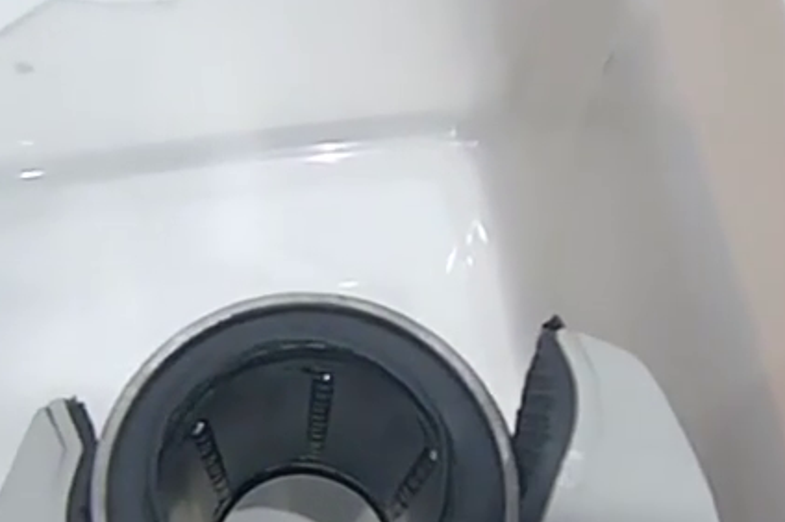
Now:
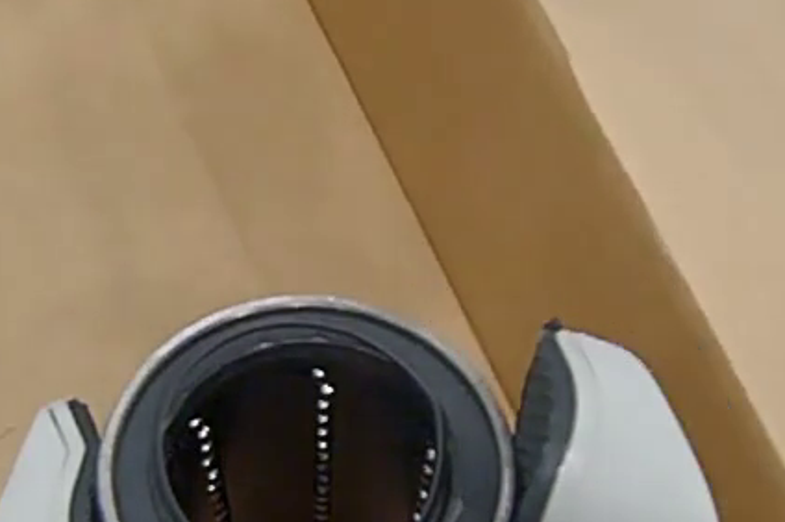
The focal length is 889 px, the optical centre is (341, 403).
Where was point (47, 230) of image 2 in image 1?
out of view
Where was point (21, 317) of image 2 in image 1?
out of view
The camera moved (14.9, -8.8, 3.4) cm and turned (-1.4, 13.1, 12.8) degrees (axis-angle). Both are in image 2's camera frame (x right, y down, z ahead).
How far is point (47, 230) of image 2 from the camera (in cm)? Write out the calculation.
In image 1: out of view, so can't triangulate
Estimated depth: about 20.2 cm
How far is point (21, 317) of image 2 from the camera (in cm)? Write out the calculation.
In image 1: out of view, so can't triangulate
Estimated depth: about 19.5 cm
